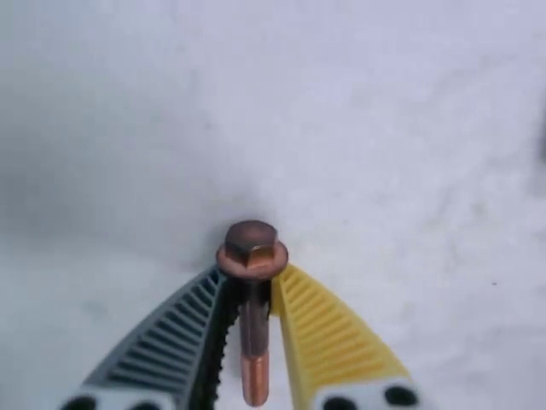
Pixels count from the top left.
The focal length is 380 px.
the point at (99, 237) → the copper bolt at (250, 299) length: 5.3cm
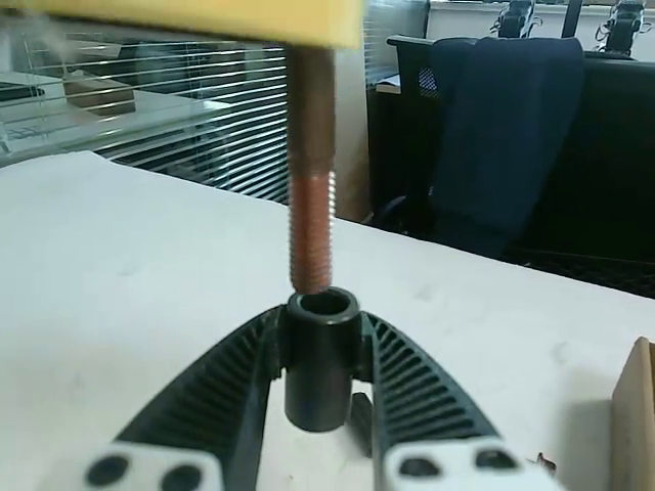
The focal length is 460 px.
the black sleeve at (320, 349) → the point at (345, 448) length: 15.4cm
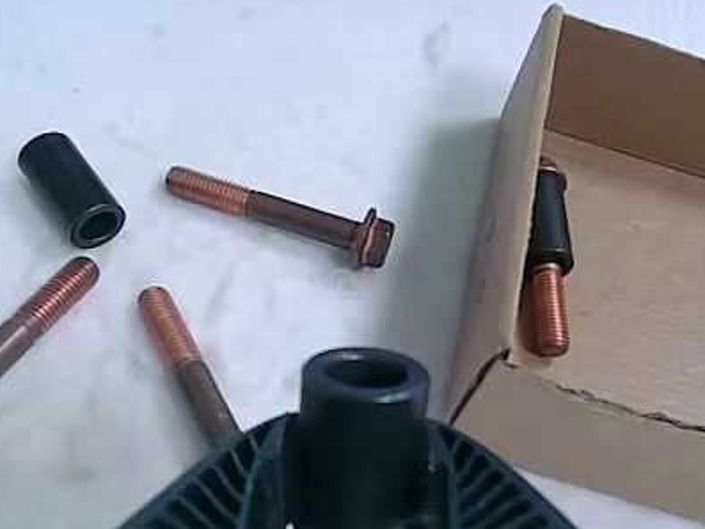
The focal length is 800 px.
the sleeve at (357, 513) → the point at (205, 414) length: 9.9cm
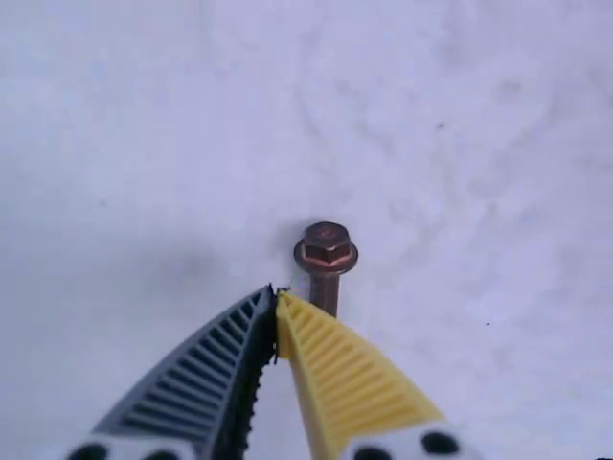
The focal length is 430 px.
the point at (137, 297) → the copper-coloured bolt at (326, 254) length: 7.4cm
